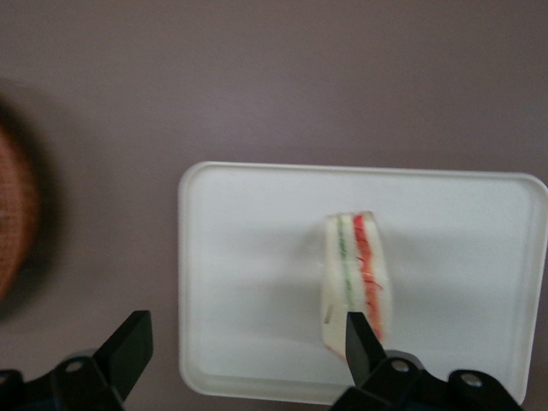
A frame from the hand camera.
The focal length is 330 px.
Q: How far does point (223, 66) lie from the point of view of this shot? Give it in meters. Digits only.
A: 0.345
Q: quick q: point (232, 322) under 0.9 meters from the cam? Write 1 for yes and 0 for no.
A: 1
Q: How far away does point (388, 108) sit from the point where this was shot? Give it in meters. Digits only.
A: 0.337
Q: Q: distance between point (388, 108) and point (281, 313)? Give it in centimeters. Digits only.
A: 24.7
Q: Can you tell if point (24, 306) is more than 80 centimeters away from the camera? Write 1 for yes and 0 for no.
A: 0
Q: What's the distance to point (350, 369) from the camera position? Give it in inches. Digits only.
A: 5.4
